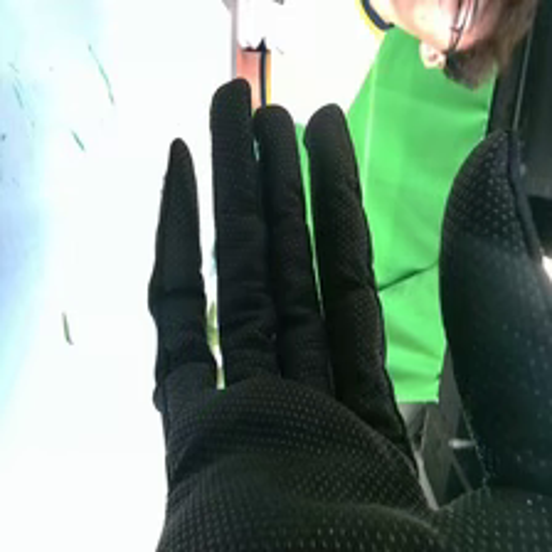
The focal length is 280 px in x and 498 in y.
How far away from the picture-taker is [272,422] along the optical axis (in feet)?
0.24

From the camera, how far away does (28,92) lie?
0.11m

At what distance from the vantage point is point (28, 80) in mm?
109

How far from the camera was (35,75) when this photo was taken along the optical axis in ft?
0.36

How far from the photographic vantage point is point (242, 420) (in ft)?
0.25

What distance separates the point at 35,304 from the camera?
0.393 ft

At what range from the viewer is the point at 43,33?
112 millimetres

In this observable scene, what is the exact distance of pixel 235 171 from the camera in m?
0.10

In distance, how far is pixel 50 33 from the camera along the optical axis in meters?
0.12
